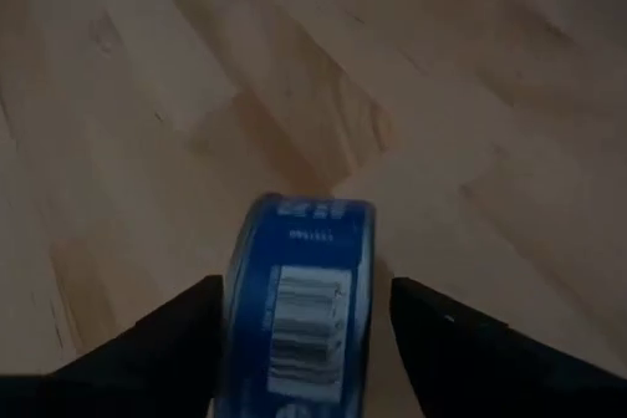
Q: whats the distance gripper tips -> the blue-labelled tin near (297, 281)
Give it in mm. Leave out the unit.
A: 21
